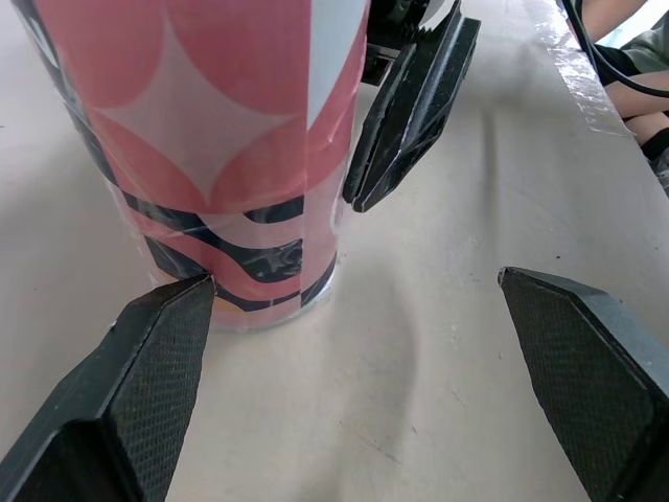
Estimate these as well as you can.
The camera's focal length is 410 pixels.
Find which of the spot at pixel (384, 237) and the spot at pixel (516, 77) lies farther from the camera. the spot at pixel (516, 77)
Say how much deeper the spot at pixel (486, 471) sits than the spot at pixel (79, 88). 1.9 inches
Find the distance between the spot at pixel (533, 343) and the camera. 3.3 inches
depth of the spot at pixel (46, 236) 5.8 inches
